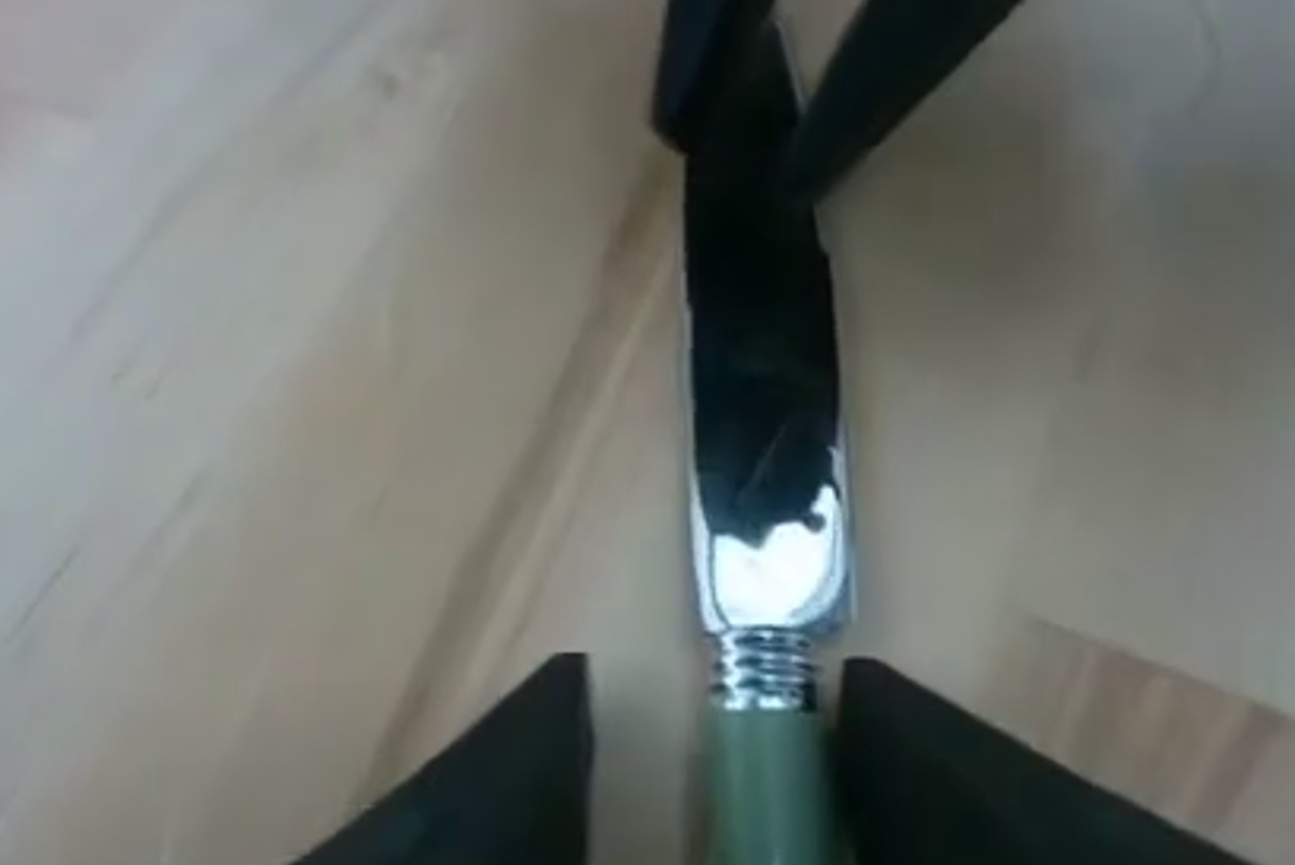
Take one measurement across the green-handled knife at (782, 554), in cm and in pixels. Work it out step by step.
Actual size ≈ 1.4 cm
Opposite edges: (695, 557), (850, 553)
Apparent size = √((850 − 695)² + (557 − 553)²) = 155 px
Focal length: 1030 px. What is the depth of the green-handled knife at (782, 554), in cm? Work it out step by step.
Depth = focal length × actual size / apparent size = 1030 × 1.4 / 155 = 9.3 cm
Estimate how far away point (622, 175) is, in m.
0.111
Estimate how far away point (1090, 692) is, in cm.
9.2
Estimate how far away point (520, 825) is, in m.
0.070
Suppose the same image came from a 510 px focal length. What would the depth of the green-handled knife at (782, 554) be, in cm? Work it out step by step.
Depth = focal length × actual size / apparent size = 510 × 1.4 / 155 = 4.6 cm
